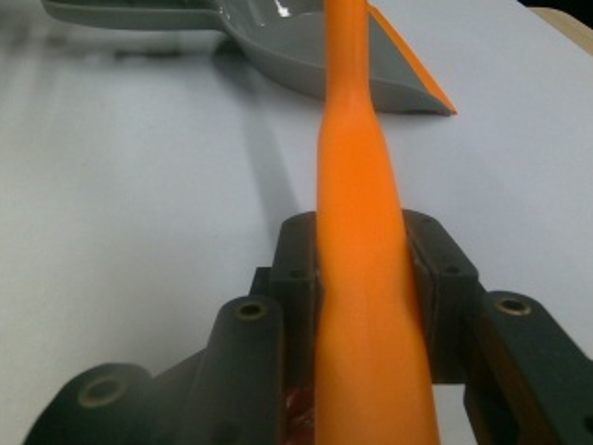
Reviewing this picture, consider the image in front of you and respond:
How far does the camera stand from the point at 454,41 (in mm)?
344

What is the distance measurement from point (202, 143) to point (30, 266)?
0.335ft

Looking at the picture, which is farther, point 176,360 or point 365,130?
point 176,360

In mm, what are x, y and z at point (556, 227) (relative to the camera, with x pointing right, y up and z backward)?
(132, -2, -196)

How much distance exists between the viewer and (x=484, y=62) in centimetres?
31.9

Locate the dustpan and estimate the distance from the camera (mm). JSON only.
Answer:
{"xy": [299, 36], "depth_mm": 322}

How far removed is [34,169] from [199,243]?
100 millimetres

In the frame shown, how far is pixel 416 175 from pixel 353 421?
173 mm

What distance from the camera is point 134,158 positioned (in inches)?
8.52

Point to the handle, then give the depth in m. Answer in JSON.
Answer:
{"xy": [373, 279], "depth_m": 0.082}

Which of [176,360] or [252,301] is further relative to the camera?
[176,360]

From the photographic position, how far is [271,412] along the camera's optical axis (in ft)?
0.160

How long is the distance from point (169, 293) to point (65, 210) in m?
0.071

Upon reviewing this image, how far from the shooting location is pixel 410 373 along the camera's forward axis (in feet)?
0.227

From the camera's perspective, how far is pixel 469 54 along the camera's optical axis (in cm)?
32.6

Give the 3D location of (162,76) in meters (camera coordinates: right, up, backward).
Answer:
(-0.090, 0.098, -0.276)

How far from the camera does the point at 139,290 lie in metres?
0.163

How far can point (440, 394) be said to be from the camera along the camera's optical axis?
0.422 ft
